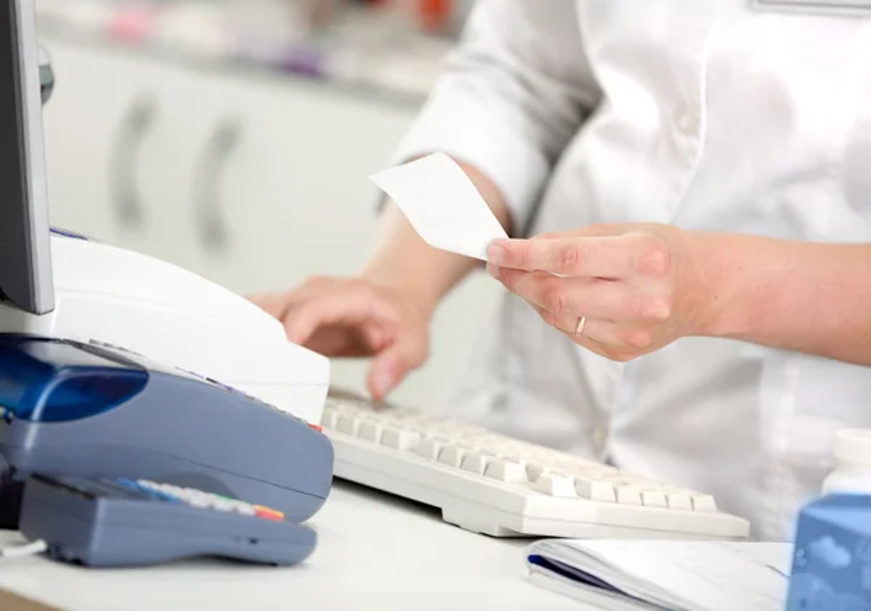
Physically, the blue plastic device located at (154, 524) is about 0.17 metres in length.
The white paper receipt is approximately 0.05 metres in width.
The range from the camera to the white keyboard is 1.63 metres.
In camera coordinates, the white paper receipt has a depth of 1.55 metres.
